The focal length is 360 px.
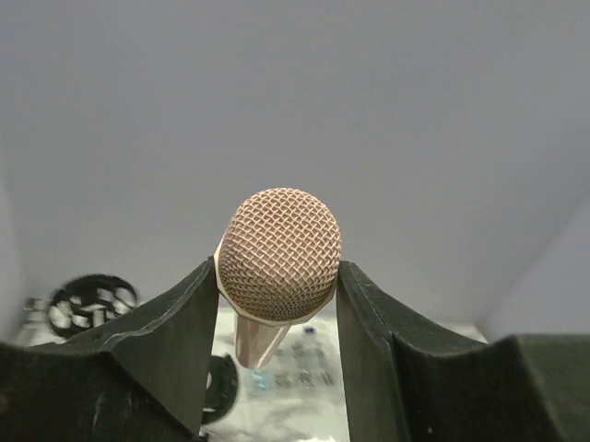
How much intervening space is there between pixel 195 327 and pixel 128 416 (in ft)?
0.125

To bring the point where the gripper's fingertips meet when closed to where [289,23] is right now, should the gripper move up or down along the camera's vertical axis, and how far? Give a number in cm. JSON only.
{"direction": "up", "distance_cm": 31.9}

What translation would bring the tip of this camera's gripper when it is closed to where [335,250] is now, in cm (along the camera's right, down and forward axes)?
(2.0, -1.0, -1.7)

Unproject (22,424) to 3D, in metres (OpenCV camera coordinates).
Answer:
(-0.032, 0.023, 0.042)

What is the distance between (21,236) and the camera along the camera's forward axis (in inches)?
26.05

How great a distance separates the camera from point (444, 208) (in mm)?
797

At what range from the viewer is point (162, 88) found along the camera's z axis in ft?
1.815

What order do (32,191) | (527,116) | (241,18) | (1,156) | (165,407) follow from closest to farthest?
1. (165,407)
2. (241,18)
3. (1,156)
4. (32,191)
5. (527,116)

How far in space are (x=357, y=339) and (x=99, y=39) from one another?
57.9cm

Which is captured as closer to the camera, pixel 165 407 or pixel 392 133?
pixel 165 407

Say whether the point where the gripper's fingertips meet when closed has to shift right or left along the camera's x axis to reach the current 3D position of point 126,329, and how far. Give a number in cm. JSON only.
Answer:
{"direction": "left", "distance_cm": 3.2}

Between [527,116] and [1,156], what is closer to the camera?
[1,156]

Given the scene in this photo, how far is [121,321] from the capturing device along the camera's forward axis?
0.085 meters

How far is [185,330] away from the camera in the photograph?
0.303 ft

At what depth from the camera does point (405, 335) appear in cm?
7.3

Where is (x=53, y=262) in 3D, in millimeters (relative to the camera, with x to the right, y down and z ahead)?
(-483, 74, 709)

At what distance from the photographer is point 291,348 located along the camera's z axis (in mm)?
799

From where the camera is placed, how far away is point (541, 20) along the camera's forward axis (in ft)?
1.944

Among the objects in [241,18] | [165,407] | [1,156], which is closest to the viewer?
[165,407]

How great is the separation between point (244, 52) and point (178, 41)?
0.315 ft

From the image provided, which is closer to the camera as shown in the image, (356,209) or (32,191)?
(32,191)

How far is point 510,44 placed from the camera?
606 mm

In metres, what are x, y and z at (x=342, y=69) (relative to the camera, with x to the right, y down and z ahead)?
(0.073, -0.254, 0.584)

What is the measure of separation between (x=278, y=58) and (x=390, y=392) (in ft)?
1.884

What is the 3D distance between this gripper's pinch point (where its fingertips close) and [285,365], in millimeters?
680

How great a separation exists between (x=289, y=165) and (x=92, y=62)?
34.5 cm

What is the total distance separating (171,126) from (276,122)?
17.4 centimetres
